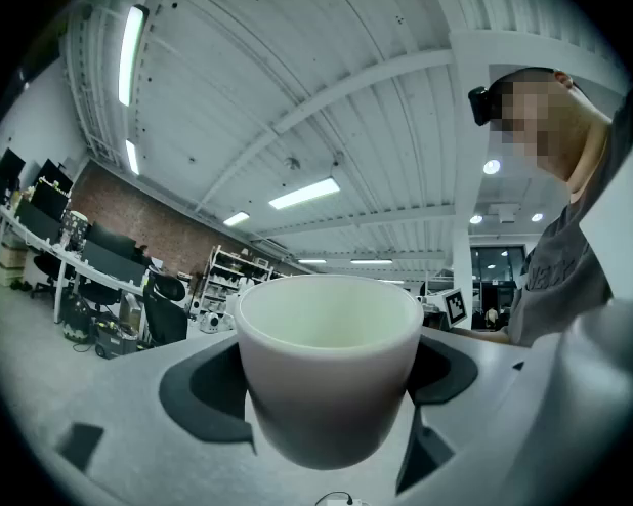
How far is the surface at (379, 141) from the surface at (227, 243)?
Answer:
4.89 m
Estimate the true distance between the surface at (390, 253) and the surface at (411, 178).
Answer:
2.64 m
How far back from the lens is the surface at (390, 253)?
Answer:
4.02 m
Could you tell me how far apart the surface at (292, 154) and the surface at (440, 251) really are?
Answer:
3.96 m
